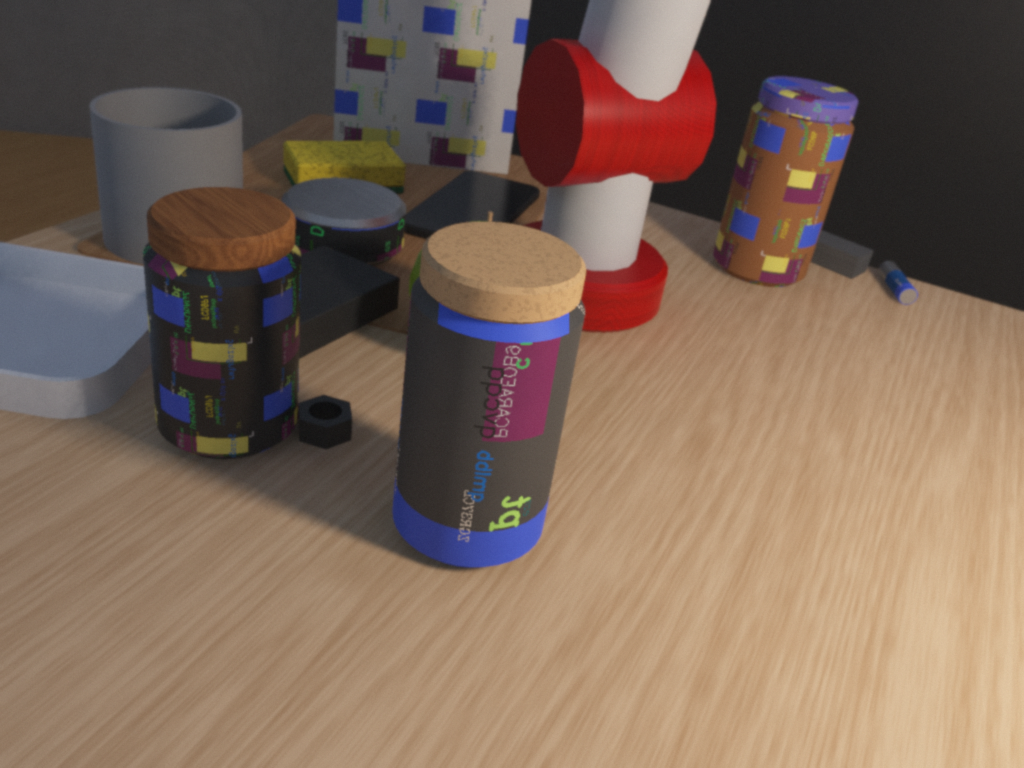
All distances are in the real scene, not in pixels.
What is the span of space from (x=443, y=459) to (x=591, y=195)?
0.265 m

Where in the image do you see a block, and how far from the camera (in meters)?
(841,255), 0.741 meters

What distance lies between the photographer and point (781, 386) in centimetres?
57.8

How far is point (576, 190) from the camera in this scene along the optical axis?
0.581m

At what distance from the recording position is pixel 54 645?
34.1cm

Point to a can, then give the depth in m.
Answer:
[348, 218], 0.616 m

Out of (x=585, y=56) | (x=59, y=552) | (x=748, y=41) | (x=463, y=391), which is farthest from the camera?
(x=748, y=41)

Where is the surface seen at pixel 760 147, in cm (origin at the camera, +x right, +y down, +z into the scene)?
(17.5, -16.7, 66.1)

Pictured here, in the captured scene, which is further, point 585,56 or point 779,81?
point 779,81

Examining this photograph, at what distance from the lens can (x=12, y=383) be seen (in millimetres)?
446

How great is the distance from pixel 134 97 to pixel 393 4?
23.8 centimetres

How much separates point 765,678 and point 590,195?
316 mm

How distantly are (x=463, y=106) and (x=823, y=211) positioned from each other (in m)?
0.314

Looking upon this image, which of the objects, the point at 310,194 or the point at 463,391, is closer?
the point at 463,391

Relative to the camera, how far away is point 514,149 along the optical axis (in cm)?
122.6

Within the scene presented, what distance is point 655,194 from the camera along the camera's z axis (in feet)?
3.824

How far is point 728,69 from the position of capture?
1.064 m

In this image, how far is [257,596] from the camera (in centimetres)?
37.5

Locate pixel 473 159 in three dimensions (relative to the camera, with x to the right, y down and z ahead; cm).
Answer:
(-3.4, -19.8, 82.6)
